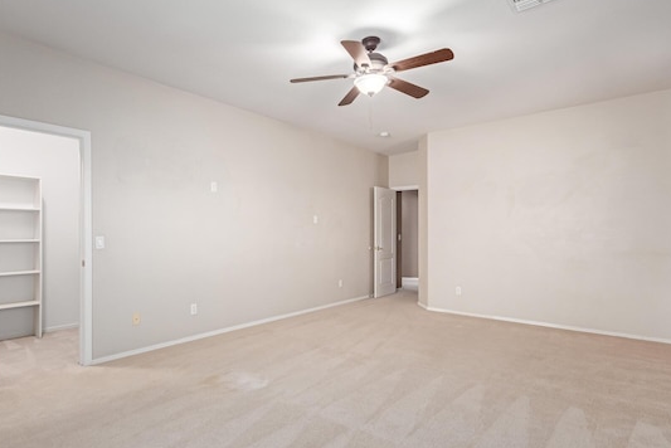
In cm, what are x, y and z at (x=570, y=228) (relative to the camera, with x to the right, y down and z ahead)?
(290, 6, 492)

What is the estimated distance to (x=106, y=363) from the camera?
3355mm

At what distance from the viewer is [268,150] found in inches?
202

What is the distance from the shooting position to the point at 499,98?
14.8 feet

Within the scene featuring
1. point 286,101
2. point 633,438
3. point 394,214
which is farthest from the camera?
point 394,214

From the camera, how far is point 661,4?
107 inches

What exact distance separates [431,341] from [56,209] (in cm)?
484

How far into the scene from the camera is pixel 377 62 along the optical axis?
3044mm

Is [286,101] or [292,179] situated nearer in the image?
[286,101]

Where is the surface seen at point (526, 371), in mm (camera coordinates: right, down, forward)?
(1628, 1269, 3347)

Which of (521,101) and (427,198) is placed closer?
(521,101)

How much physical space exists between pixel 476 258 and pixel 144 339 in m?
4.42

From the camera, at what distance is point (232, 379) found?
302 centimetres

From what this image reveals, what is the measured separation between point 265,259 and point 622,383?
3.81 m

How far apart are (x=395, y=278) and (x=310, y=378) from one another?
512cm

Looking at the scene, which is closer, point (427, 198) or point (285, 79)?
point (285, 79)

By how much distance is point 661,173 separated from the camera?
441 centimetres

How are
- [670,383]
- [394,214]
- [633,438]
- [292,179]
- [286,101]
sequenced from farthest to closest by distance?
[394,214], [292,179], [286,101], [670,383], [633,438]

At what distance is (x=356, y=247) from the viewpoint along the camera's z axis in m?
6.83

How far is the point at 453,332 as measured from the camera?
461 centimetres

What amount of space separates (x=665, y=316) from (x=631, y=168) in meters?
1.67

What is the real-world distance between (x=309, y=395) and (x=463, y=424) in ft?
3.44

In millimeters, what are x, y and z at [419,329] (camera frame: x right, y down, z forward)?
(1027, 1299, 4753)
